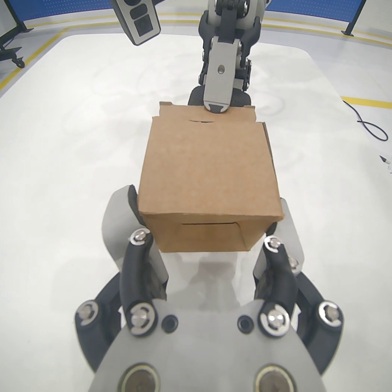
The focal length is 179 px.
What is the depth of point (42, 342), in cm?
11.7
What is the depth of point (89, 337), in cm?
6.0
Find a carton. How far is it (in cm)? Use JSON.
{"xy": [209, 174], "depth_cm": 10.2}
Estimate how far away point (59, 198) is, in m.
0.177
